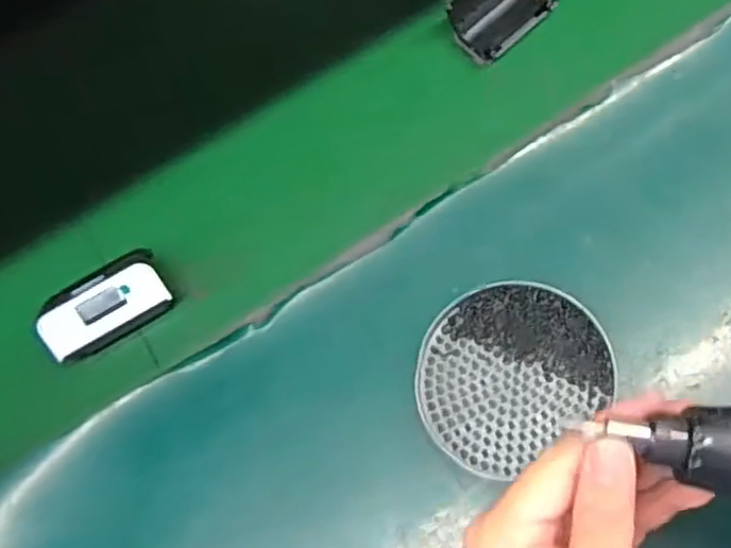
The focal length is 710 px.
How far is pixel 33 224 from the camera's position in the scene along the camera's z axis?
2.174 ft

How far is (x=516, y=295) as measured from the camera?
41.4cm

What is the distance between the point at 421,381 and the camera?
0.416 m

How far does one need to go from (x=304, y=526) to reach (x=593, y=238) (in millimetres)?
244

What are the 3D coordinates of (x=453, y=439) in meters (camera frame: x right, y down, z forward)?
(0.053, 0.096, 0.405)

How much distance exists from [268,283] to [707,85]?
1.053 ft

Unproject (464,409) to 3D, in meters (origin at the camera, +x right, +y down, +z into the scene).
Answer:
(0.060, 0.079, 0.409)

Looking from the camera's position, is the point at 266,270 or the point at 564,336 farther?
the point at 266,270

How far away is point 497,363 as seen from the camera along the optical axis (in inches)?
16.20

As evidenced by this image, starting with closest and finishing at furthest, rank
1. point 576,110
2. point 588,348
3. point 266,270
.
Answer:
point 588,348 < point 576,110 < point 266,270

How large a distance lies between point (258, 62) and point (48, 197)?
206 mm

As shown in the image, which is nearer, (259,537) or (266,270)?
(259,537)

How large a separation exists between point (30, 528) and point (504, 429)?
26.4 cm

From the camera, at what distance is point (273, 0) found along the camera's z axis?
0.625 meters

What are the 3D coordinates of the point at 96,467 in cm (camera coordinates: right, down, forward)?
(-14.4, 11.0, 43.4)

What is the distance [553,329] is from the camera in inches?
15.98

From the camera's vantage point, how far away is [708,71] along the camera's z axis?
430 millimetres

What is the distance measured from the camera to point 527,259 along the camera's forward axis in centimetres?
43.1

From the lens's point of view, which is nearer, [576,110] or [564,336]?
[564,336]

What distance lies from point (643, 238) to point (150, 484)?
32.2 cm

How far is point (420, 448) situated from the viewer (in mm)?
420

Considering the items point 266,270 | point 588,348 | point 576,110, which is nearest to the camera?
point 588,348
